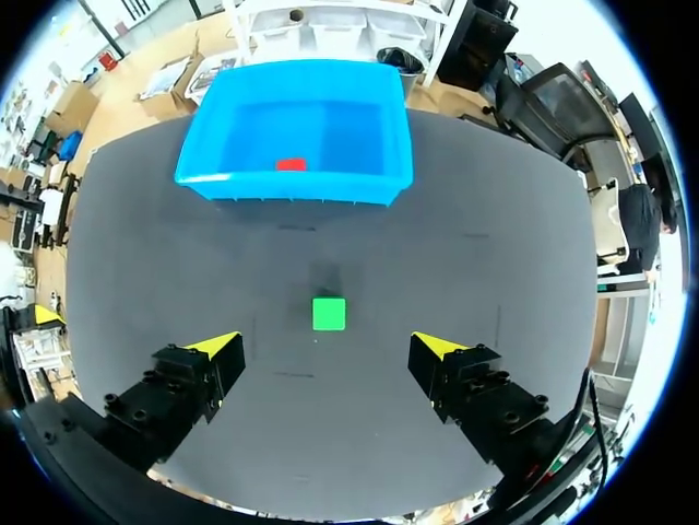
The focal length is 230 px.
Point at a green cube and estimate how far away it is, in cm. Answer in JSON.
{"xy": [329, 313], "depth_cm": 20.3}
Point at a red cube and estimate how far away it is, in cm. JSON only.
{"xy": [292, 164], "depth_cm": 21.6}
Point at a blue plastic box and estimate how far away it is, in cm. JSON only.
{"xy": [296, 194], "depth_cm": 22.7}
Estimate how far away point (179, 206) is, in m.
0.24
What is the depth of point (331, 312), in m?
0.20
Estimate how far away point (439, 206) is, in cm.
24.7
